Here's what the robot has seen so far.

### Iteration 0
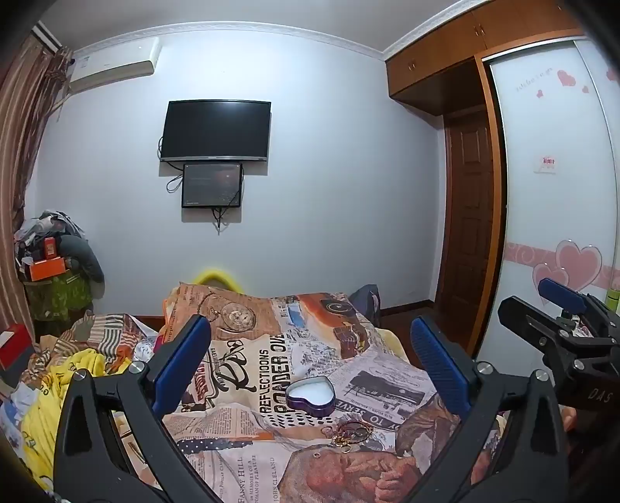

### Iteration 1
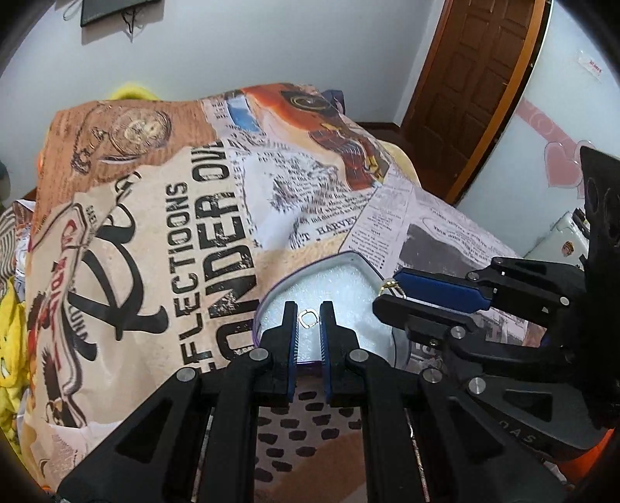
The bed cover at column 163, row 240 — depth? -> In camera coordinates, the bed cover at column 163, row 240 has a depth of 0.18 metres.
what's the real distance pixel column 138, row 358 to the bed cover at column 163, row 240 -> distance from pixel column 138, row 358 to the bed cover at column 163, row 240 is roughly 0.10 metres
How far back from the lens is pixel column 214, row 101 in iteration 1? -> Seen from the camera, pixel column 214, row 101 in iteration 1 lies at a depth of 0.52 metres.
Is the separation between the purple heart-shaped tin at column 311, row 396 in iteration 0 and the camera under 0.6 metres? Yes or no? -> Yes.
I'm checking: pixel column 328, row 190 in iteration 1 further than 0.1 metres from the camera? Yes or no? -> Yes.
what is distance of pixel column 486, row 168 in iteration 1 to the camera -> Relative to the camera, pixel column 486, row 168 in iteration 1 sits at a depth of 0.89 metres.
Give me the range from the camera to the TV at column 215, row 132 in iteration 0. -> From where the picture was taken, the TV at column 215, row 132 in iteration 0 is about 1.33 metres away.
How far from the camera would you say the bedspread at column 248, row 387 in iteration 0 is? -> From the lens, the bedspread at column 248, row 387 in iteration 0 is about 0.44 metres away.
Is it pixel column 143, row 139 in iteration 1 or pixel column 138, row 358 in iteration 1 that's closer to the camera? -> Comparing how far pixel column 143, row 139 in iteration 1 and pixel column 138, row 358 in iteration 1 are from the camera, the nearer is pixel column 138, row 358 in iteration 1.
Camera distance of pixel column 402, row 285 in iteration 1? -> In camera coordinates, pixel column 402, row 285 in iteration 1 has a depth of 0.13 metres.
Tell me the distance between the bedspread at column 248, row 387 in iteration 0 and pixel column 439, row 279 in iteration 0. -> The segment joining the bedspread at column 248, row 387 in iteration 0 and pixel column 439, row 279 in iteration 0 has a length of 2.24 metres.
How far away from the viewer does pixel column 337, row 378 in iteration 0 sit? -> The range from the camera to pixel column 337, row 378 in iteration 0 is 0.49 metres.
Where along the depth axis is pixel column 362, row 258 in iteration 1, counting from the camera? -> The depth at pixel column 362, row 258 in iteration 1 is 0.17 metres.
